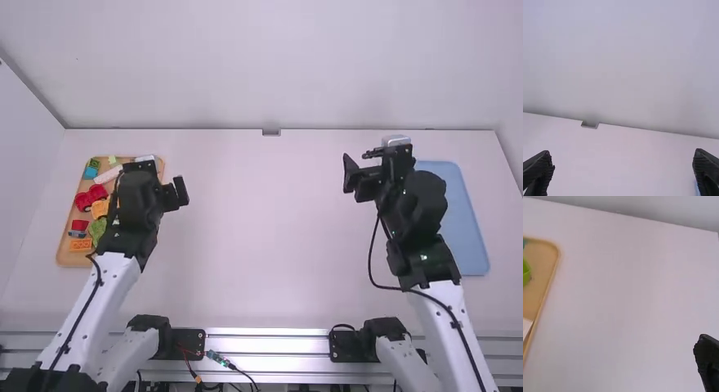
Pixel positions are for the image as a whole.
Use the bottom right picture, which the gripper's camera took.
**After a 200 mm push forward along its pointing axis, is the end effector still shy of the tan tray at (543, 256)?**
yes

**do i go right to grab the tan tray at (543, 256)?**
no

